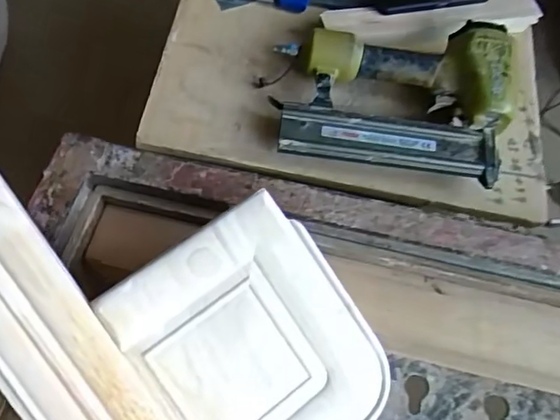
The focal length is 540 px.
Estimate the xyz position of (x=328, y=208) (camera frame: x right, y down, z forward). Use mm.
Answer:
(53, -2, 576)

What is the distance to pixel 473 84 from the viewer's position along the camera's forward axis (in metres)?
0.609

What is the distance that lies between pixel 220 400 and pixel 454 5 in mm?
570

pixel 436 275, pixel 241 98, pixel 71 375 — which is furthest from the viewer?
pixel 241 98

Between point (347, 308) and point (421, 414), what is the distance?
17.2 centimetres

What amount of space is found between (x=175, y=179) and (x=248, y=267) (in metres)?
0.154

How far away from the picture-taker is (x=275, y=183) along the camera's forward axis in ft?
1.935

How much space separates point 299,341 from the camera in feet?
1.647

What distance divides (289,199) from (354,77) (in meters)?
0.177

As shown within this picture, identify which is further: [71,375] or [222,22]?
[222,22]

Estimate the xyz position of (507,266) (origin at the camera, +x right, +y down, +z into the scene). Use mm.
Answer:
(233, 58, 551)

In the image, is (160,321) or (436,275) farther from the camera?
(436,275)

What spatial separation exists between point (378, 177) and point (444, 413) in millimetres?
270

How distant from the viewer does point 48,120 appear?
1598 millimetres

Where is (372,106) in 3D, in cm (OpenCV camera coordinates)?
(11.5, -12.9, 66.8)

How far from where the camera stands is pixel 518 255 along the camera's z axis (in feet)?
1.800

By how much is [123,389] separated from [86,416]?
0.113 ft

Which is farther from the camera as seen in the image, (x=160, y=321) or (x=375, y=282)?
(x=375, y=282)

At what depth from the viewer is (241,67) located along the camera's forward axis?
65.7cm

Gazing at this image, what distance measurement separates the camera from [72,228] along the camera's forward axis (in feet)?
1.897

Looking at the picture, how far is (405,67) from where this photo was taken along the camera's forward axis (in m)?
0.635

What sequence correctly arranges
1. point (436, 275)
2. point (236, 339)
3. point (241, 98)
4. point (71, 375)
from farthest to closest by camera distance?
point (241, 98) → point (436, 275) → point (236, 339) → point (71, 375)

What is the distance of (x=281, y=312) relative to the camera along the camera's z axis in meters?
0.499
